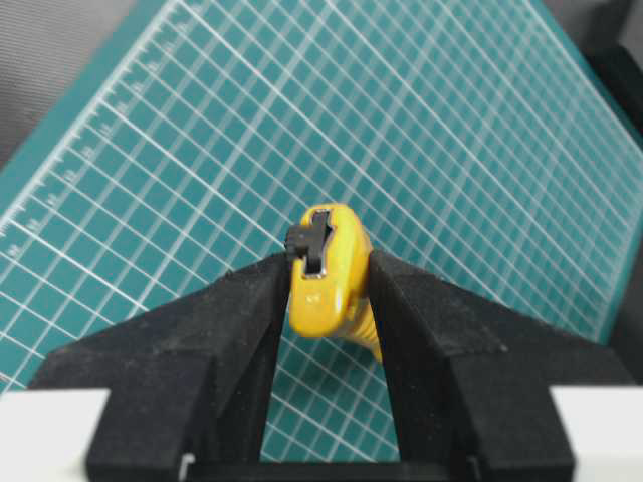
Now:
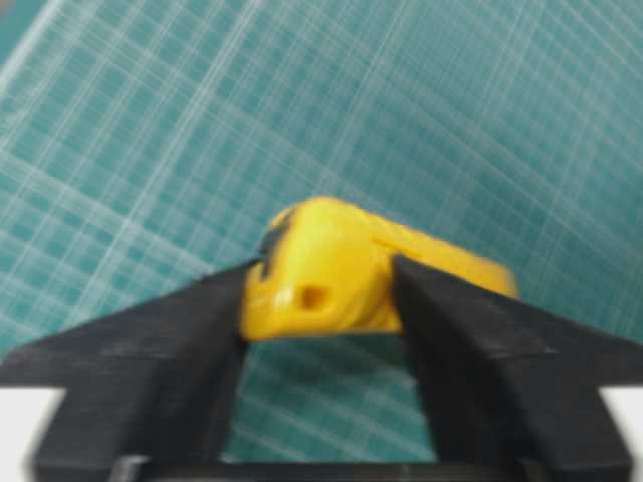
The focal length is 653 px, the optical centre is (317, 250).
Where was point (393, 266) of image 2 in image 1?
moved
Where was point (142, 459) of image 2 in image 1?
on the gripper
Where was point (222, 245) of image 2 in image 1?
hidden
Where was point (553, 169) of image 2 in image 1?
[479, 245]
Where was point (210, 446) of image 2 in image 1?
on the gripper
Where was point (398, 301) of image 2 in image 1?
on the gripper
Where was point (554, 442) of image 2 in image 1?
on the gripper
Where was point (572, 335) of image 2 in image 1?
on the gripper
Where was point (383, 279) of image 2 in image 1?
moved
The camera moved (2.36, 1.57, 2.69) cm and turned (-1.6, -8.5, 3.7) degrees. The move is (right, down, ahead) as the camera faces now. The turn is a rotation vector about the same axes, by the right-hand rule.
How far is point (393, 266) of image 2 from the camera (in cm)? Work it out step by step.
Same point in image 1: it moved, so can't triangulate
Depth by eye ~ 15.3 cm
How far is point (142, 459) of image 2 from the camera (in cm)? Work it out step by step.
Same point in image 1: it moves with the camera, so can't triangulate
Depth by eye ~ 7.7 cm
